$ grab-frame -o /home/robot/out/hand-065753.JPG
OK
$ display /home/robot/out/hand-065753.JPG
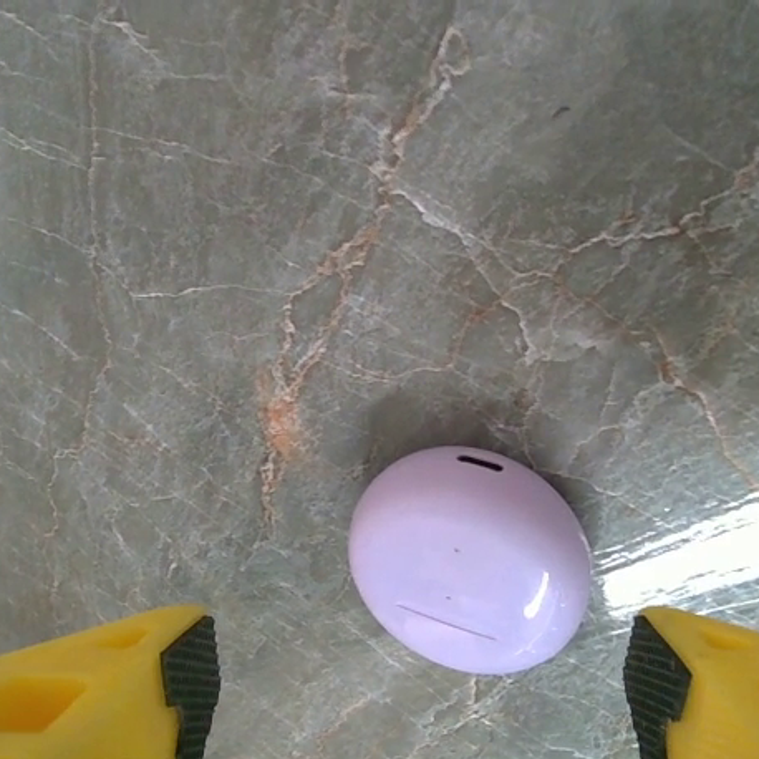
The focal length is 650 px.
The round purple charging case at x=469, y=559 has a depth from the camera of 0.117 metres.
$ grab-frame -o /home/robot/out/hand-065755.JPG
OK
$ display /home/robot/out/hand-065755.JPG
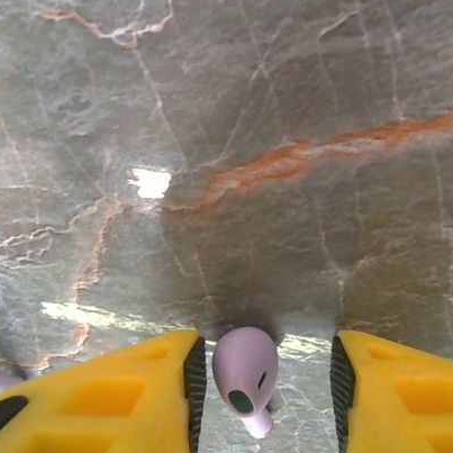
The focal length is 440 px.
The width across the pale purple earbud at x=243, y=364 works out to 0.012 metres.
